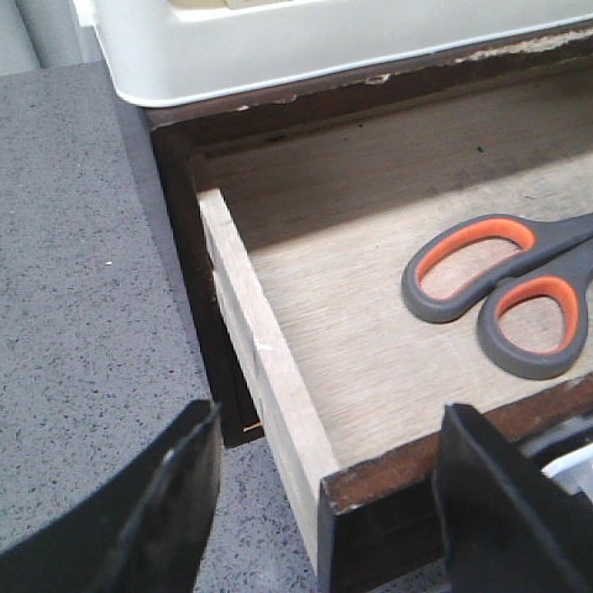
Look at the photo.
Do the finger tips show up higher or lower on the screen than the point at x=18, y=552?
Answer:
higher
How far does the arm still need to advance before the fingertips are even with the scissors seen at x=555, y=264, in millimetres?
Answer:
145mm
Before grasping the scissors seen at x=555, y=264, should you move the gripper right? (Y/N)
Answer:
Y
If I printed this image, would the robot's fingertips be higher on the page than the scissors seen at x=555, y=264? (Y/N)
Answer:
N
